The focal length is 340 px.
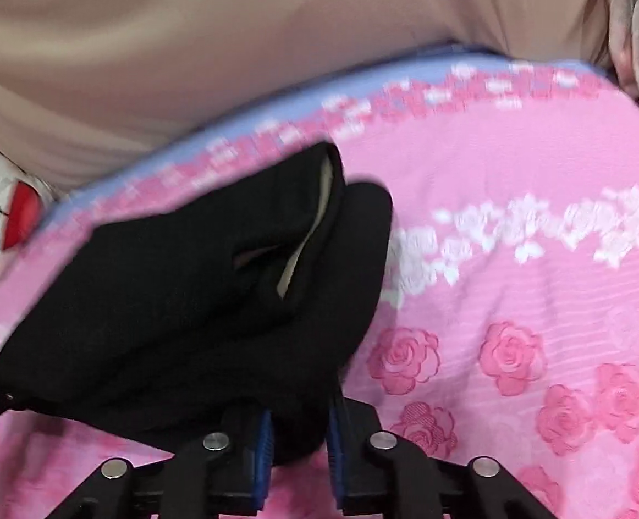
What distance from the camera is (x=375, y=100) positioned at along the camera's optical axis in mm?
394

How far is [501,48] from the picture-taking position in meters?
0.369

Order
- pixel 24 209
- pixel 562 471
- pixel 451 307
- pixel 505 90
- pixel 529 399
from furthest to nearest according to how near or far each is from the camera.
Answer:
pixel 24 209 > pixel 505 90 > pixel 451 307 > pixel 529 399 > pixel 562 471

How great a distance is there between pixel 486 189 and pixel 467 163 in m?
0.042

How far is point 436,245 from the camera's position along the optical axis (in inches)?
7.75

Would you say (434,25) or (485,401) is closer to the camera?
(485,401)

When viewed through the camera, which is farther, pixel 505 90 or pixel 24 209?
pixel 24 209

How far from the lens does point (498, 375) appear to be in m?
0.129

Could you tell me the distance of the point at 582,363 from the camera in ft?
0.385

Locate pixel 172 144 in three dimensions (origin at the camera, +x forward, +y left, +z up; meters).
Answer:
(0.576, 0.274, 0.225)

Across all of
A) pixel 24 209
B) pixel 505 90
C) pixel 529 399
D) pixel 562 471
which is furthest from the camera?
pixel 24 209

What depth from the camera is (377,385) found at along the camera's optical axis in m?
0.150

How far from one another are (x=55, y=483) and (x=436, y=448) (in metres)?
0.259

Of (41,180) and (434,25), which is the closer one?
(434,25)

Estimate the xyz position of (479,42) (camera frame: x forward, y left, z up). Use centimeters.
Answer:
(38.7, -24.1, 32.9)

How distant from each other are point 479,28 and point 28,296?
806 millimetres

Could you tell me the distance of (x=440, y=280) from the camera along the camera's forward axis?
178 mm

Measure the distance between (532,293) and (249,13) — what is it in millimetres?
432

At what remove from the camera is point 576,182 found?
194mm

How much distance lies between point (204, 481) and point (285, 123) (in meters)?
0.449

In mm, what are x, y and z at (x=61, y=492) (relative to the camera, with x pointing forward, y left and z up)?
(141, 181, -161)

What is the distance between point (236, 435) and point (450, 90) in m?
0.422

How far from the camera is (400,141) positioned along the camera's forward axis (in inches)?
12.13
